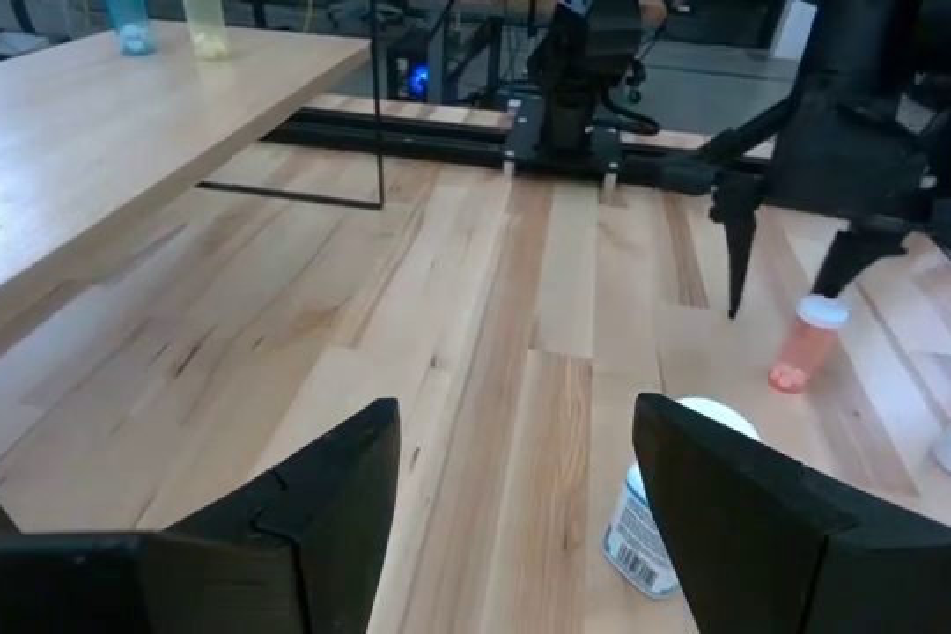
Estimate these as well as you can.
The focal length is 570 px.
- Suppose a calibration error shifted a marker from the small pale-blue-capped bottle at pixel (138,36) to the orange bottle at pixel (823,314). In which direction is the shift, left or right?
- right
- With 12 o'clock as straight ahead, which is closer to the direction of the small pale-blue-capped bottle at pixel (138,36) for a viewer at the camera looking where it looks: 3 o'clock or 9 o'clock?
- 9 o'clock
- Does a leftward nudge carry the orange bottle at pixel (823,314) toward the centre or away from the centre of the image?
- toward the centre
